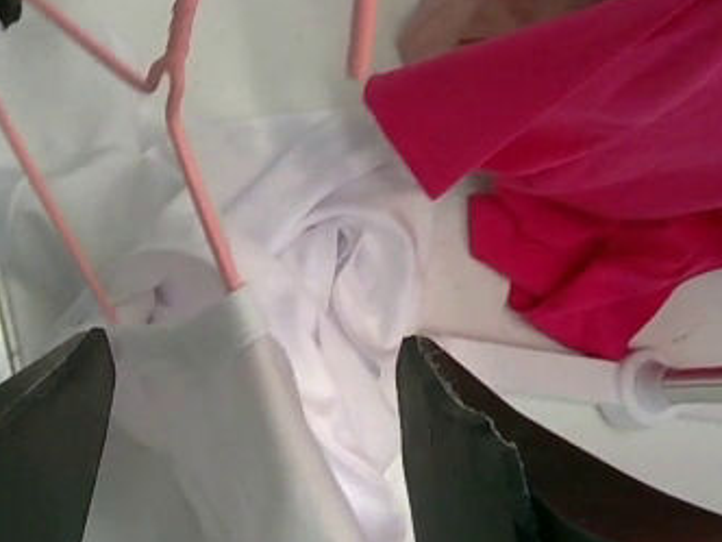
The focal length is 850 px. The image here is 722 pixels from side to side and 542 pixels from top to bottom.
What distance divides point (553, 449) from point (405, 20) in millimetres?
528

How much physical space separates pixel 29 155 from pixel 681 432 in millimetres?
502

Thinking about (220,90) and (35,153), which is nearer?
(35,153)

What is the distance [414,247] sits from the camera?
22.50 inches

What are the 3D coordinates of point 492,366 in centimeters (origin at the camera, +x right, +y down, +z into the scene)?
(8.5, 6.2, 57.0)

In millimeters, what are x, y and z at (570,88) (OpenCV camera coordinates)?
(85, -74, 352)

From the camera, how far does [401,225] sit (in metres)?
0.569

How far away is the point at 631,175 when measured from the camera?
0.476 m

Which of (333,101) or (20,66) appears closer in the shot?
(20,66)

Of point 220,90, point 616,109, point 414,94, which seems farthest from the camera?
point 220,90

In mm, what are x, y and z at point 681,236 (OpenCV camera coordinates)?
(213, -24, 586)

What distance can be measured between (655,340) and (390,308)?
0.224 m

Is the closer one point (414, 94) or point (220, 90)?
point (414, 94)

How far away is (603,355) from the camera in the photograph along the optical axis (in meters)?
0.611

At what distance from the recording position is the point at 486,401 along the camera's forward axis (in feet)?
0.366

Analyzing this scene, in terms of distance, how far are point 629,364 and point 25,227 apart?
410 mm

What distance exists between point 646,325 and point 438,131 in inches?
12.34

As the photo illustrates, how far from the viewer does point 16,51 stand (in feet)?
1.539

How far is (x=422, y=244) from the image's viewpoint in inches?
22.57

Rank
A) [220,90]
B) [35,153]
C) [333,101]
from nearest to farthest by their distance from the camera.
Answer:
[35,153], [220,90], [333,101]

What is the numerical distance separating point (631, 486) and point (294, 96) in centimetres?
48.3

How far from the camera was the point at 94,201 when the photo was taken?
0.478 meters

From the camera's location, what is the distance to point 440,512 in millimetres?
115
